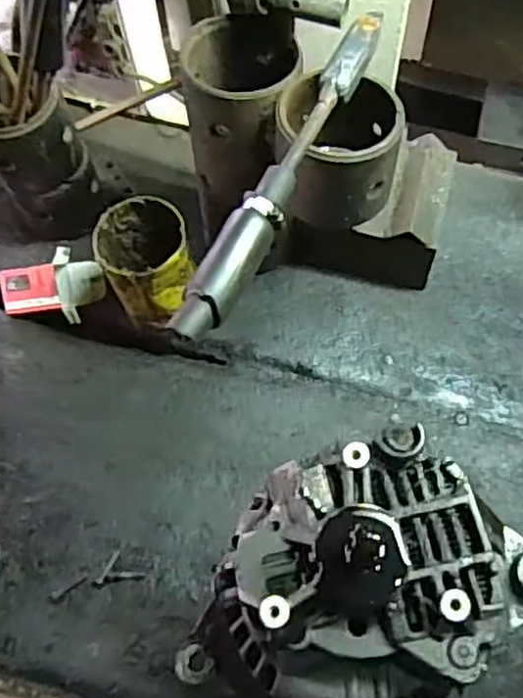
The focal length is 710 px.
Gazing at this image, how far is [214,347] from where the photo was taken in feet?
2.170

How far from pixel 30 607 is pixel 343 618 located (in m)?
0.326

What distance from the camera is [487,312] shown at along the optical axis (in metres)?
0.663

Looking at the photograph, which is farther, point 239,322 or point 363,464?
point 239,322

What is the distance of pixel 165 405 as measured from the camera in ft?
2.092

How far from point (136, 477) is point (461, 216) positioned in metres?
0.402

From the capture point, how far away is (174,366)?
654 millimetres

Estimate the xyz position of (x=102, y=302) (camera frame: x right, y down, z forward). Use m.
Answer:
(-0.153, -0.046, 0.701)

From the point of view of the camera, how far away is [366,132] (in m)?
0.516

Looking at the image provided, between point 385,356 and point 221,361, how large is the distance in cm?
15.1

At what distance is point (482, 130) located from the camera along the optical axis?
969 mm

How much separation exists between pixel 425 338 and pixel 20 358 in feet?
1.225

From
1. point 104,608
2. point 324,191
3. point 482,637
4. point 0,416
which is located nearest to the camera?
point 482,637

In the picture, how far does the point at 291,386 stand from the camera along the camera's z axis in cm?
64.0

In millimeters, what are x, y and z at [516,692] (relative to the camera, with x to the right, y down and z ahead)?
(191, 255, 529)

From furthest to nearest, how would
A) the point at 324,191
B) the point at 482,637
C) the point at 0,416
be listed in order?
the point at 0,416
the point at 324,191
the point at 482,637

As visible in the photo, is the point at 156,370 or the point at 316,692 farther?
the point at 156,370

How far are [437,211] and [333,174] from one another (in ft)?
0.588

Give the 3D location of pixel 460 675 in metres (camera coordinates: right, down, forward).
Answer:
(0.090, 0.146, 0.320)

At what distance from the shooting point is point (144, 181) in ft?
2.437

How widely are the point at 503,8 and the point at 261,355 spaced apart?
7.520 ft

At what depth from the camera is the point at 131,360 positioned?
666mm
